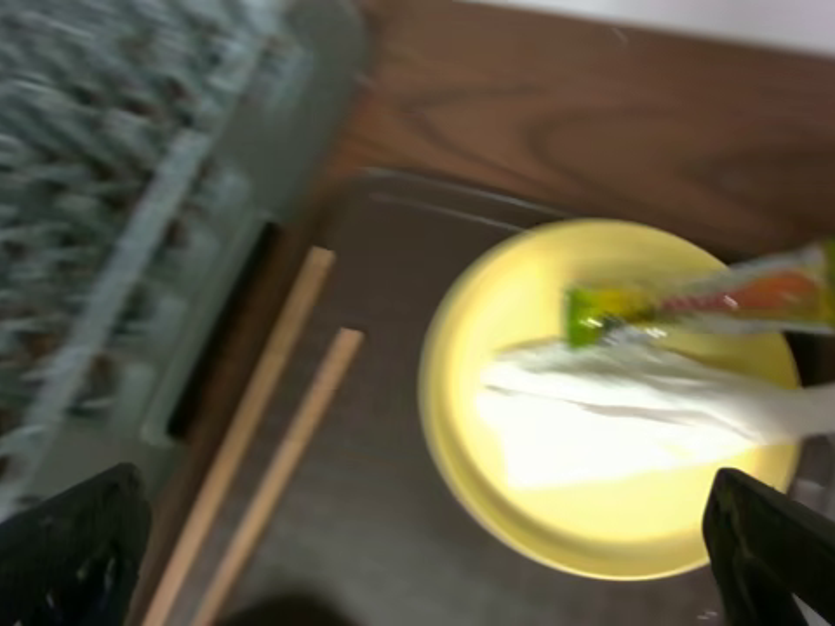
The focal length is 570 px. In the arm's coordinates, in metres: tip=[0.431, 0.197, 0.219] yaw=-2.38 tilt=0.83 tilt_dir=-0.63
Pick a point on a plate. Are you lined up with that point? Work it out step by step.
Plate: at (616, 531)
Where the gripper would land if lowered straight down: (498, 530)
Offset right in the picture: about 0.057 m
Offset up in the picture: about -0.001 m
Picture right, in the arm's axes = (cos(yaw), sin(yaw)) = (cos(-2.38), sin(-2.38)) = (-0.724, -0.690)
Picture up, in the arm's axes = (-sin(yaw), cos(yaw)) = (0.690, -0.724)
Move = offset right * picture right + offset up * picture up = 0.057 * (-0.724, -0.690) + (-0.001) * (0.690, -0.724) = (-0.042, -0.039) m
New position = tip + move = (0.431, 0.197) + (-0.042, -0.039) = (0.389, 0.158) m
Distance to move = sqrt((-0.042)^2 + (-0.039)^2) = 0.057 m
Lined up (within 0.02 m)? 0.057 >= 0.02, so no
